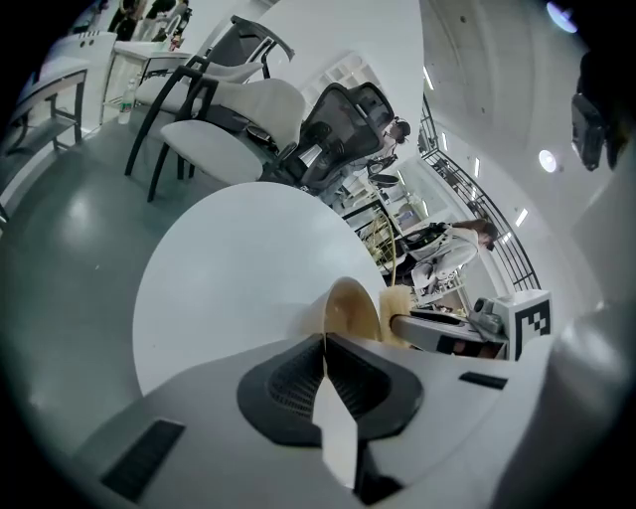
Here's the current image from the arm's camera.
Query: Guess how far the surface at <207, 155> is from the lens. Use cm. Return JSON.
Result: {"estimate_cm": 39.8}
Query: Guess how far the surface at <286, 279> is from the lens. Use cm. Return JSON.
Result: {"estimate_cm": 17.2}
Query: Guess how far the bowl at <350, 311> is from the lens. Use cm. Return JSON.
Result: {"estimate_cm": 16.8}
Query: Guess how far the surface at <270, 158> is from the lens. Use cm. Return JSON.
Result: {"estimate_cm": 156.6}
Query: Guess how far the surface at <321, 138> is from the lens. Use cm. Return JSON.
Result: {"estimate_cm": 88.0}
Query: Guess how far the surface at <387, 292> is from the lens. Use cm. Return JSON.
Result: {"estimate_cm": 17.2}
